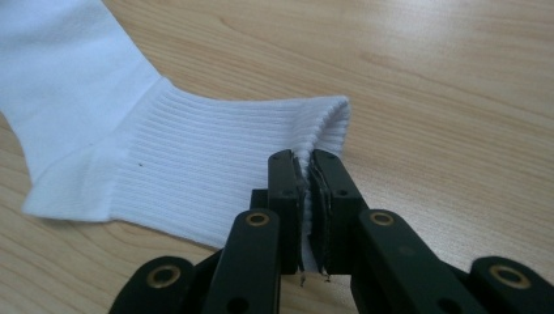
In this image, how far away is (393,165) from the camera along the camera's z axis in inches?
5.30

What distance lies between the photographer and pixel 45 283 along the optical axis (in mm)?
125

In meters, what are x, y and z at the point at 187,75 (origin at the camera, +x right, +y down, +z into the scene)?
(-0.052, -0.047, 0.165)

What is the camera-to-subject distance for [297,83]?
15.7cm

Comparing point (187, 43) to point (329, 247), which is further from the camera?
point (187, 43)

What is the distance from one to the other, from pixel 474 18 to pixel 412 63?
0.051 metres

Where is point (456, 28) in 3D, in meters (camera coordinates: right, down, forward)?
(0.105, -0.075, 0.164)

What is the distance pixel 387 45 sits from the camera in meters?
0.163

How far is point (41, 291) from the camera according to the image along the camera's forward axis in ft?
0.406

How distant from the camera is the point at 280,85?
0.515 ft

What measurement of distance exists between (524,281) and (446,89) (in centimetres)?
12.0

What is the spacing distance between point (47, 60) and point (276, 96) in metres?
0.143

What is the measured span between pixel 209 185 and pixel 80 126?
0.087 m

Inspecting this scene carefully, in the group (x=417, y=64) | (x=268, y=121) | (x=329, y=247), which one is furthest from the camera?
(x=417, y=64)

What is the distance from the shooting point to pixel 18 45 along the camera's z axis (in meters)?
0.172

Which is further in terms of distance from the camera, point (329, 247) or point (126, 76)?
point (126, 76)

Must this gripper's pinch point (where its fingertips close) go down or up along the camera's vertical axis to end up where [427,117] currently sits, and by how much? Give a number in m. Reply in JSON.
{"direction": "up", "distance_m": 0.027}

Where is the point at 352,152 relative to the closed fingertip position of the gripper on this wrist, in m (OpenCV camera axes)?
(0.028, -0.009, 0.027)

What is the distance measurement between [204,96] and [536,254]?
16.9 cm

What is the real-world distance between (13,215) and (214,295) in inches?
5.76

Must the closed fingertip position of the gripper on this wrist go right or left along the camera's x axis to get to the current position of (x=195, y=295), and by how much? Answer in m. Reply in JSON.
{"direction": "left", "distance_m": 0.025}

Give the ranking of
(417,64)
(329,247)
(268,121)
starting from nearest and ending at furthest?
(329,247), (268,121), (417,64)

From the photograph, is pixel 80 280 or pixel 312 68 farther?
pixel 312 68

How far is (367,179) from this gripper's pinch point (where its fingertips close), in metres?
0.040

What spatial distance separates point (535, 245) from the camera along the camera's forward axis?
117 mm

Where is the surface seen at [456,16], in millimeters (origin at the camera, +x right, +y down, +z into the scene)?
(107, -83, 167)

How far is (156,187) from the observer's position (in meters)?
0.121
